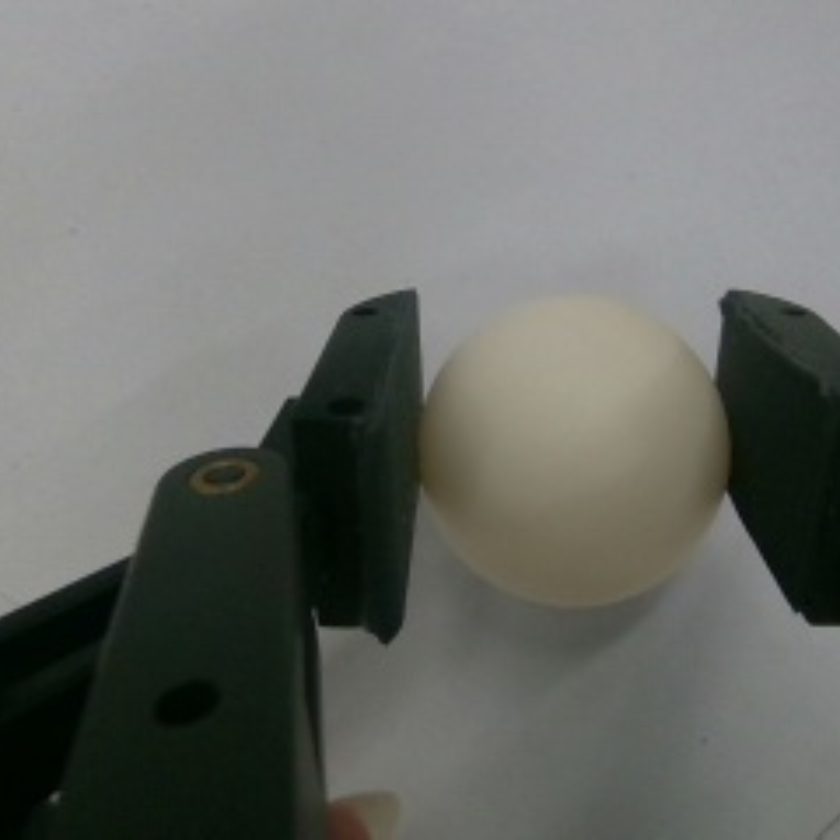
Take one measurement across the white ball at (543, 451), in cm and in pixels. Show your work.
Real span: about 3.6 cm
Edge pixels: (421, 451), (726, 451)
Apparent span = 726 - 421 = 305 px
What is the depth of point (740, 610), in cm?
11.8
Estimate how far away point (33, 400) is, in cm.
11.3
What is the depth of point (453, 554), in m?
0.115
